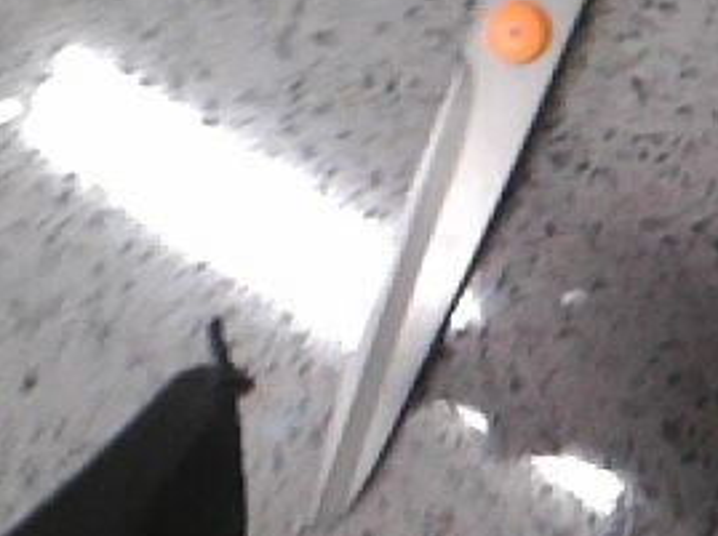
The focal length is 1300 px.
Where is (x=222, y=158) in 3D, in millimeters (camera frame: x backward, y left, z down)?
(-213, 22, -18)

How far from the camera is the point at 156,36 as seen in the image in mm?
214

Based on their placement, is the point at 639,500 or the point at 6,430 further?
the point at 6,430

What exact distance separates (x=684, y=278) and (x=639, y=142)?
2.2 centimetres

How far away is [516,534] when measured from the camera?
204 mm

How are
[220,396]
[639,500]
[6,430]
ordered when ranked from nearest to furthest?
[220,396] → [639,500] → [6,430]

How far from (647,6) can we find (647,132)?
1.9 cm

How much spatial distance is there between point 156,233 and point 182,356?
2.0 cm

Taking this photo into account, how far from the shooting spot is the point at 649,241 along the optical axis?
196 millimetres

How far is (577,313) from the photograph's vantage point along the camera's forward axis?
0.199m

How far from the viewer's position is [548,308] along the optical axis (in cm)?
20.1

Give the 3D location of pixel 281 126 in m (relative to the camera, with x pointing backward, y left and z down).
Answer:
(-0.210, 0.012, -0.022)

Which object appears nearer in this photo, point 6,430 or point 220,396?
point 220,396

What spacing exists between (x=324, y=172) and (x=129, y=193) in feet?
0.106

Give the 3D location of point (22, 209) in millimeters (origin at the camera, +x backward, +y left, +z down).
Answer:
(-222, 54, -10)

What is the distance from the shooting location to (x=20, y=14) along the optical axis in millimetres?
220

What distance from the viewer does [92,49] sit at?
217 millimetres

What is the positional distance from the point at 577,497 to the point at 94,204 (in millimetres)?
90

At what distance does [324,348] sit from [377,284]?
13mm

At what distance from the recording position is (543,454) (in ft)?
0.664

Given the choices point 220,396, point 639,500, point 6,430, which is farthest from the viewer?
point 6,430

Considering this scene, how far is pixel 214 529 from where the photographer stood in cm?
11.0
